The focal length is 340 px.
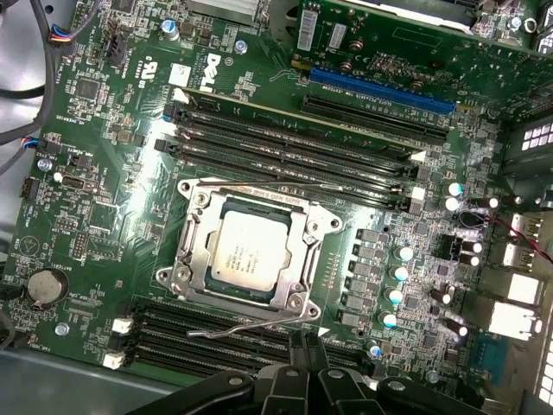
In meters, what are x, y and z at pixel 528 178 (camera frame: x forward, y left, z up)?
(0.204, -0.153, 0.021)

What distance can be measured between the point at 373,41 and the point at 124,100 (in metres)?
0.147

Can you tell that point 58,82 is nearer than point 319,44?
No

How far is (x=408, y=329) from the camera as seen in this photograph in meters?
0.209

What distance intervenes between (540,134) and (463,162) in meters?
0.040

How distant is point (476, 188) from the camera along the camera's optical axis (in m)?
0.212

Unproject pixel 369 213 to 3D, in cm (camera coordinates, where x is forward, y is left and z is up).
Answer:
(21.0, -5.8, 0.1)

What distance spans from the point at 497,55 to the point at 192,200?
168 millimetres

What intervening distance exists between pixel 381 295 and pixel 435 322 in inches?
1.48

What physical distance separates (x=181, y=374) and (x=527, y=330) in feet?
0.640

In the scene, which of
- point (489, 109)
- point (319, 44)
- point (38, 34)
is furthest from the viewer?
point (38, 34)

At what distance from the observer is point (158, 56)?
21.0cm

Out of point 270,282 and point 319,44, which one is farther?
point 270,282

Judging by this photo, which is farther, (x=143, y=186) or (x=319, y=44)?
(x=143, y=186)

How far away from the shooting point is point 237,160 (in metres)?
0.207

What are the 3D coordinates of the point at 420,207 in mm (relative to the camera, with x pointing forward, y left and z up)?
(192, -82, 4)

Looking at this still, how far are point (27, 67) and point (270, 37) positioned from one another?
159 millimetres

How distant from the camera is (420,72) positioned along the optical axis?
0.175 meters

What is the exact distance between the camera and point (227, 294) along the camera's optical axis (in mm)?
207

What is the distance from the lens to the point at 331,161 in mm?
206

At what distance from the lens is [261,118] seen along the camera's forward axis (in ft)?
0.639

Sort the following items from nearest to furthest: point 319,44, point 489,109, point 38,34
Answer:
point 319,44
point 489,109
point 38,34

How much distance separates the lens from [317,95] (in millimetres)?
211
